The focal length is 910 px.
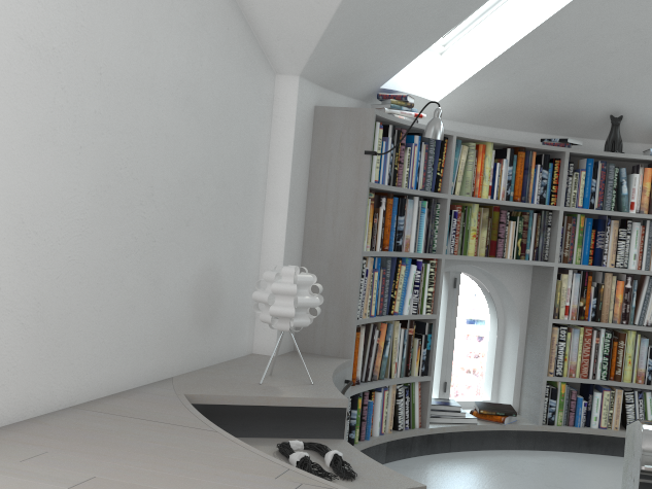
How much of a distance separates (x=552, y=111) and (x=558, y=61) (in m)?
0.53

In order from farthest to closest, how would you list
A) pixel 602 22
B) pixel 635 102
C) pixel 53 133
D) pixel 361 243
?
pixel 635 102 > pixel 602 22 > pixel 361 243 > pixel 53 133

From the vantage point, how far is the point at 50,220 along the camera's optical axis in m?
3.07

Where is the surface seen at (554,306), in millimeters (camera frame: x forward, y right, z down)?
(6127, 1544, 418)

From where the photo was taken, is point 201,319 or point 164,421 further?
point 201,319

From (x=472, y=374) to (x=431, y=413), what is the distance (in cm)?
2107

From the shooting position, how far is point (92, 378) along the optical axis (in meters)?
3.40

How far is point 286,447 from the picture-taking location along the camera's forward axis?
3.49 meters

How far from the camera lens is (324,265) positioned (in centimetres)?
501

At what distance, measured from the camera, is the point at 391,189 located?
5250 millimetres

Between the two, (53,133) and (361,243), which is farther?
(361,243)

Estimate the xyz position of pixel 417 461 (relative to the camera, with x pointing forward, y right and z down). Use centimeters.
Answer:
(559, 56, 134)

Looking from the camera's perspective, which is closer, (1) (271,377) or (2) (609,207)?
(1) (271,377)

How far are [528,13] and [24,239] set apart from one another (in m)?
3.58

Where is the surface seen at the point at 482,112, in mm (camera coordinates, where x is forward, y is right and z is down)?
(6114, 1049, -882)

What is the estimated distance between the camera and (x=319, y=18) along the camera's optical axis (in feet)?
14.0

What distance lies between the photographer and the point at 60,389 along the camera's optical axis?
10.5 feet

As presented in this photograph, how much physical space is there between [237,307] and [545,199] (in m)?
2.54

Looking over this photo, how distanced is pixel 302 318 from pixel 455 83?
2397mm

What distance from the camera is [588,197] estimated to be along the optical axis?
615cm

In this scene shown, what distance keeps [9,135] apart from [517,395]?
14.9 ft

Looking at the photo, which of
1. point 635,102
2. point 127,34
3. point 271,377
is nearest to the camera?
point 127,34

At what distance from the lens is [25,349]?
3000 mm
